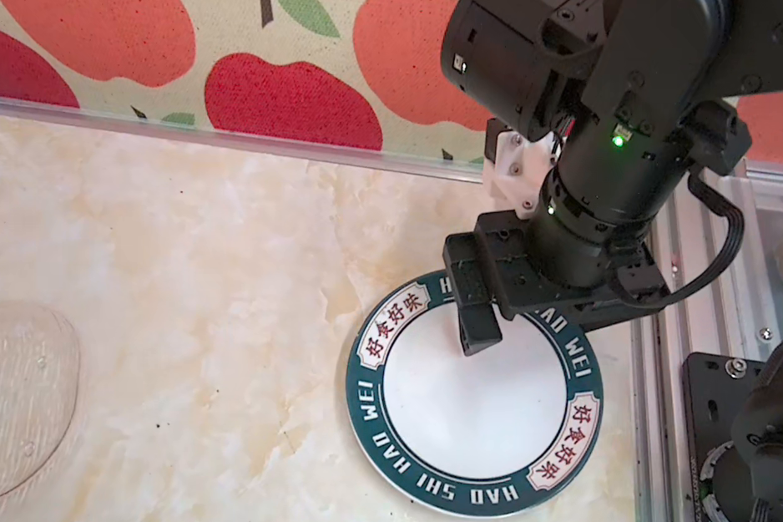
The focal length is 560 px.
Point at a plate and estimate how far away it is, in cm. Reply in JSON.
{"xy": [477, 431], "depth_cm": 38.9}
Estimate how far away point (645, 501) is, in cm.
37.5
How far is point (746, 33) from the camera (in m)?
0.169
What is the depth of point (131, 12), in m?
0.513
